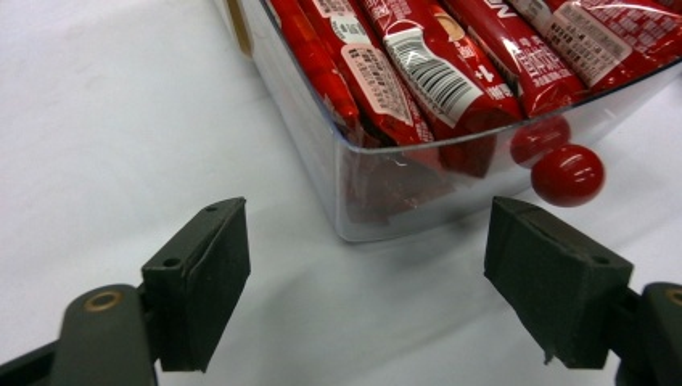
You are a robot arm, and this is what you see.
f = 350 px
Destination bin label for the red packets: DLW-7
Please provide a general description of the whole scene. A clear plastic container holding red printed packets stands on a white surface. A glossy red ball is at the front of the container, and parts of a dark gripper appear in the foreground.
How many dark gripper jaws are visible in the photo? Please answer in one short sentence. There are two dark gripper jaws visible.
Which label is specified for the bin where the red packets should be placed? The label is DLW-7.
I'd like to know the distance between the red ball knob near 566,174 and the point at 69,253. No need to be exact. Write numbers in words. seventeen centimetres
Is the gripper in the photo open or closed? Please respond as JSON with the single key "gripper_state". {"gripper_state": "open"}
